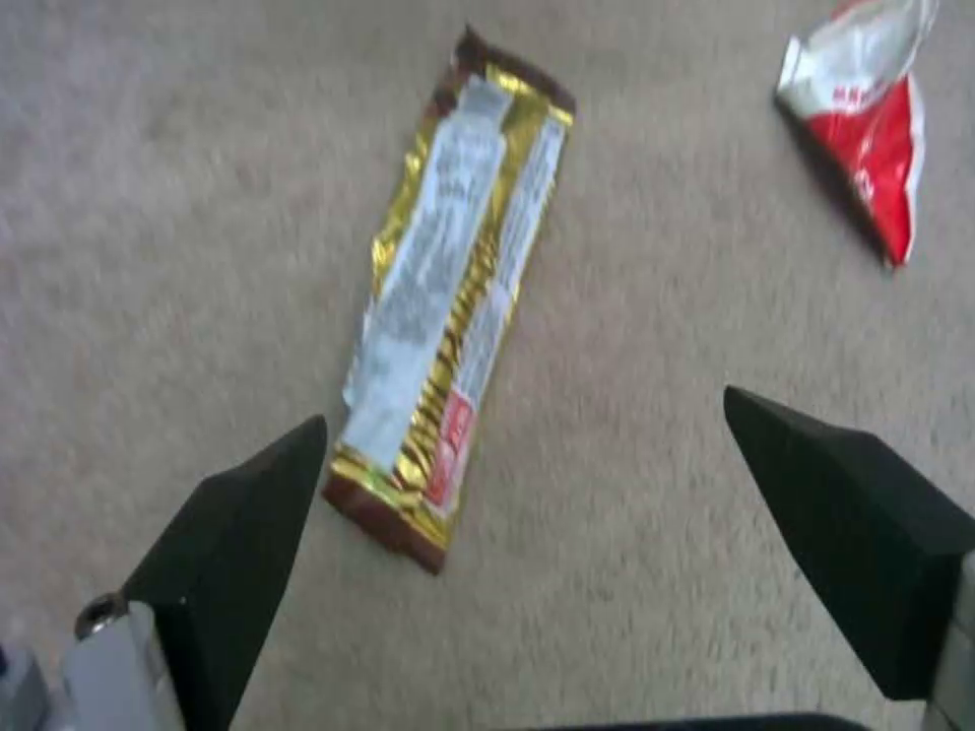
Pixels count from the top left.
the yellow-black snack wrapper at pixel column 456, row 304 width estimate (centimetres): 6
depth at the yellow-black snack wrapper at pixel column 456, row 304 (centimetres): 21
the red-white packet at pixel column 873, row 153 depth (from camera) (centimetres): 30
